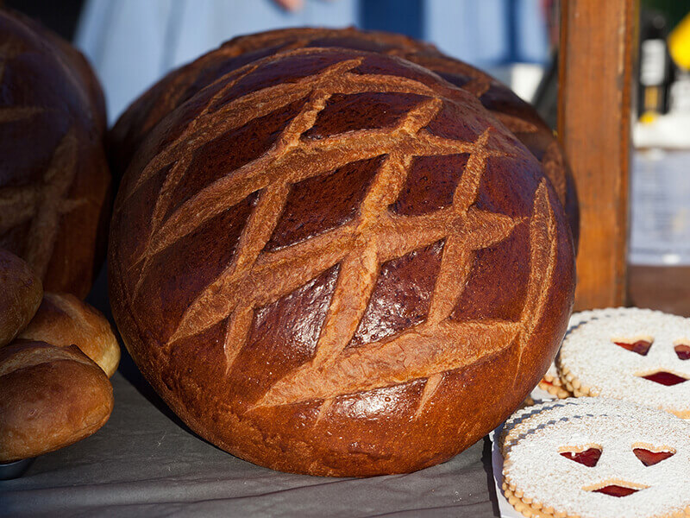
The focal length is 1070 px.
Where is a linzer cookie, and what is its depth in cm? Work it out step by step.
Position in the image: (555, 414)
Edge pixels: (502, 430), (654, 409)
Size in the image = sqrt((654 - 502)^2 + (430 - 409)^2) = 153 px
Real size ≈ 10.5 cm
Depth = focal length * real size / size in the image = 1070 * 10.5 / 153 = 73.4 cm
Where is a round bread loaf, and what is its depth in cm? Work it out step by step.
Position in the image: (340, 266)
Edge pixels: (116, 217), (567, 314)
Size in the image = sqrt((567 - 116)^2 + (314 - 217)^2) = 461 px
Real size ≈ 29.0 cm
Depth = focal length * real size / size in the image = 1070 * 29.0 / 461 = 67.3 cm
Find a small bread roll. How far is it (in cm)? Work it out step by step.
Position in the image: (75, 329)
Edge pixels: (38, 309), (119, 353)
Size in the image = sqrt((119 - 38)^2 + (353 - 309)^2) = 92 px
Real size ≈ 6.5 cm
Depth = focal length * real size / size in the image = 1070 * 6.5 / 92 = 75.6 cm
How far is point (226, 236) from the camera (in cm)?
66.6
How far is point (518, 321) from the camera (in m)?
0.677
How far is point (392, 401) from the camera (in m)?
0.648
